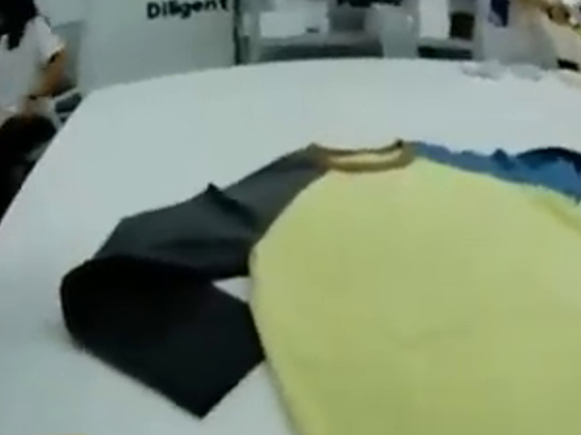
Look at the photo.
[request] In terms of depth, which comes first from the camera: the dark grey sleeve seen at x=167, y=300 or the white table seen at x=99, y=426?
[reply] That would be the white table.
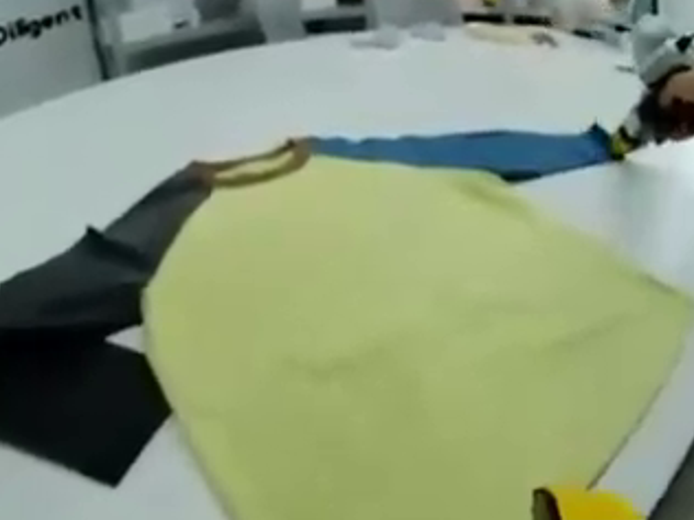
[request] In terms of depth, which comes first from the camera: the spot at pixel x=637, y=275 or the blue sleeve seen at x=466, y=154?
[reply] That would be the spot at pixel x=637, y=275.
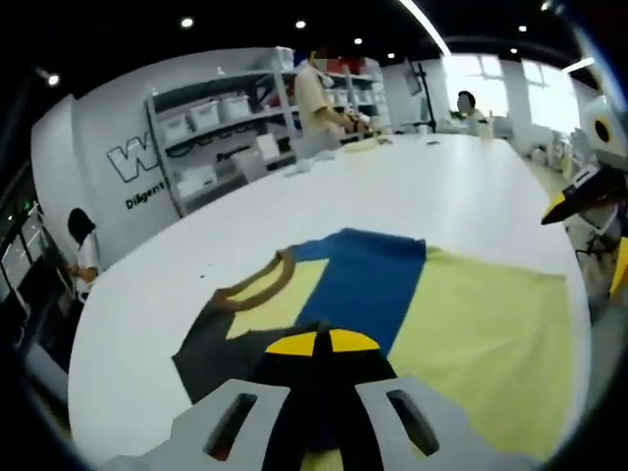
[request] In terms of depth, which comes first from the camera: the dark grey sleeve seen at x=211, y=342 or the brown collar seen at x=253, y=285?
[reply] That would be the dark grey sleeve.
